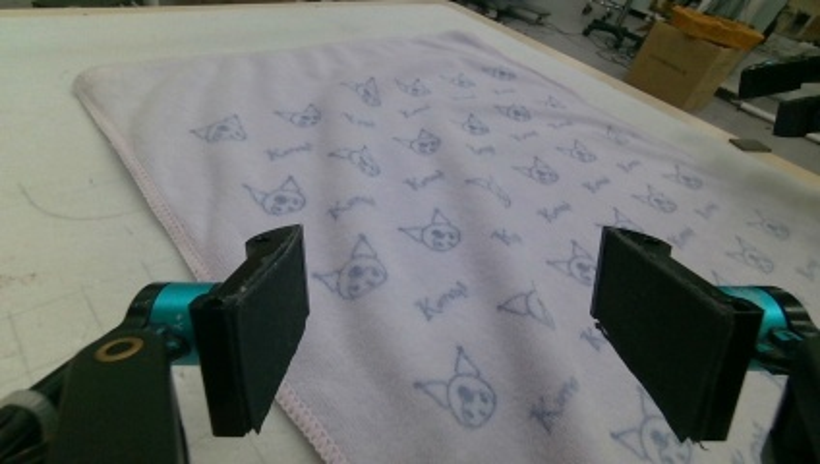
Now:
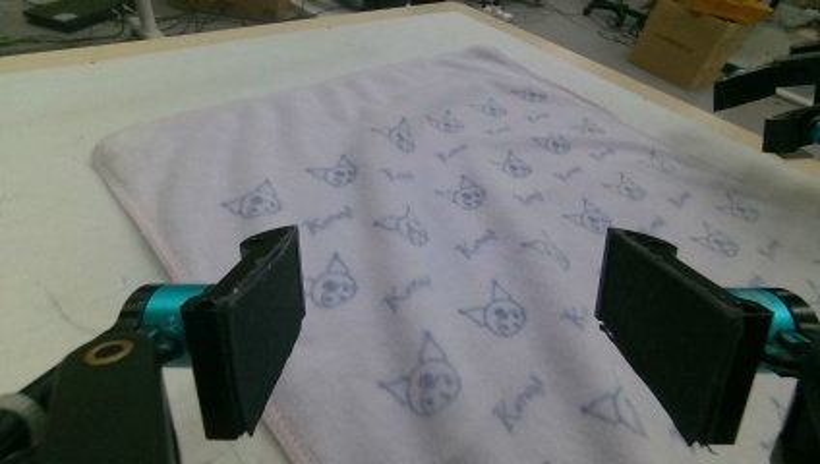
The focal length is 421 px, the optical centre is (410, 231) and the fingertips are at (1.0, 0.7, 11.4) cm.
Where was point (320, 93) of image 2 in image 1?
[297, 55]
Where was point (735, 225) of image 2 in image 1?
[678, 189]
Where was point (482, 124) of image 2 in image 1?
[449, 92]
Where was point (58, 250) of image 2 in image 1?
[33, 153]
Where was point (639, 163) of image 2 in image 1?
[595, 134]
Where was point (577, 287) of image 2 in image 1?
[515, 221]
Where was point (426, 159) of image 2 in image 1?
[389, 113]
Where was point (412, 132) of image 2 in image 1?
[380, 91]
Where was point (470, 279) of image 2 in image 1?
[414, 205]
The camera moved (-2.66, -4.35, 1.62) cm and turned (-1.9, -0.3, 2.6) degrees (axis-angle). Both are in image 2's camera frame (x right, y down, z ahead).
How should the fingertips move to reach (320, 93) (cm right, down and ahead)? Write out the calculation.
Match in image 1: (297, 55)
Lens distortion: small
Without the rotation = (297, 55) rotated by (1.9, 0.3, -2.6) degrees = (289, 44)
Shift in y = 44 − 93 = -49 px
Pixels from centre = 44 − 231 = -187 px
Depth = (focal length × move down − pixels from centre × move ahead) ÷ shift = (421 × (-4.35) − (-187) × 1.62) ÷ (-49) = (-1831.35 − (-302.94)) ÷ (-49) = -1528.41 ÷ (-49) = 31.2 cm
Right of the camera = (x − centre x) × depth ÷ focal length = (320 − 410) × 31.2 ÷ 421 = -6.7 cm
Down from the camera = (y − centre y) × depth ÷ focal length = (93 − 231) × 31.2 ÷ 421 = -10.2 cm
From the fingertips = (right, down, depth) − fingertips = (-6.7, -10.2, 31.2) − (1.0, 0.7, 11.4) = (-7.7, -10.9, 19.8) cm
Between the fingers? no
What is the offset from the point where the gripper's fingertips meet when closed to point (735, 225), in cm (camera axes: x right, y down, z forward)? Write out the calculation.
Match in image 1: (678, 189)
Lens distortion: small
Without the rotation = (678, 189) rotated by (1.9, 0.3, -2.6) degrees = (680, 162)
Shift in y = 162 − 225 = -63 px
Pixels from centre = 162 − 231 = -69 px
Depth = (focal length × move down − pixels from centre × move ahead) ÷ shift = (421 × (-4.35) − (-69) × 1.62) ÷ (-63) = (-1831.35 − (-111.78)) ÷ (-63) = -1719.57 ÷ (-63) = 27.3 cm
Right of the camera ≈ 21.3 cm
Down from the camera ≈ -0.4 cm
From the fingertips = (right, down, depth) − fingertips = (21.3, -0.4, 27.3) − (1.0, 0.7, 11.4) = (20.3, -1.1, 15.9) cm
Between the fingers? no
